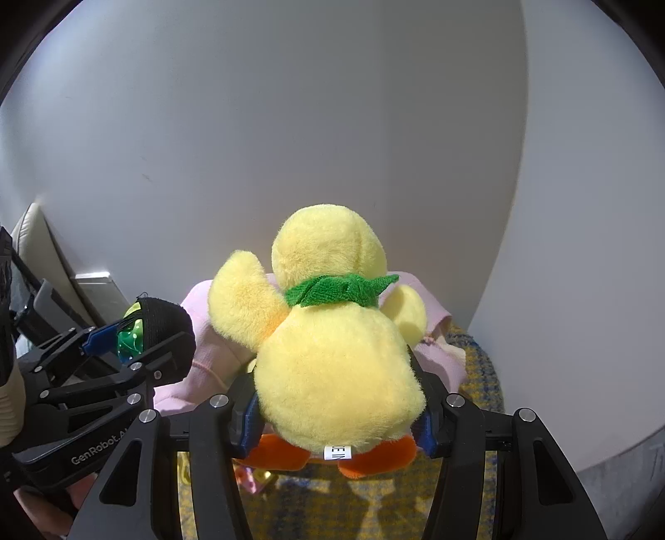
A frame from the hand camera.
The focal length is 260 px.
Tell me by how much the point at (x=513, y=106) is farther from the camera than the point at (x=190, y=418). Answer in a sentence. The point at (x=513, y=106) is 116 mm farther back.
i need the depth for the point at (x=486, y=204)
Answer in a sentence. That's 270 mm.
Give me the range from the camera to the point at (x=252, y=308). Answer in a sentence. The camera is 97 mm from the point at (x=252, y=308).
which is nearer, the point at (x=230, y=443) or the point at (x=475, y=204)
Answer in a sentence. The nearer one is the point at (x=230, y=443).
